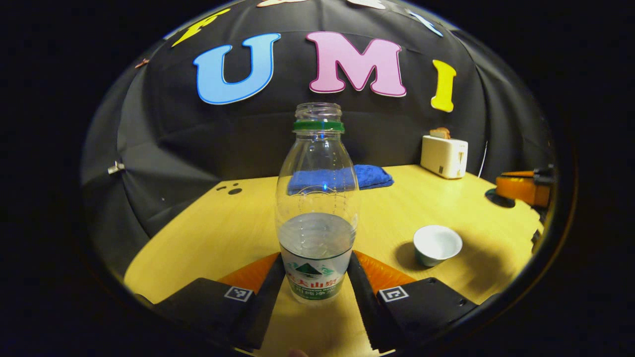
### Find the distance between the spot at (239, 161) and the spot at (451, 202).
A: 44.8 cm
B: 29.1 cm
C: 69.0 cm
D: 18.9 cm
C

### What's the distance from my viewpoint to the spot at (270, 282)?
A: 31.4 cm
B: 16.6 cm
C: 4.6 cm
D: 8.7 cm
D

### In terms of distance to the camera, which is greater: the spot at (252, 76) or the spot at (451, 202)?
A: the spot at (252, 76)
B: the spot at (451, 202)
A

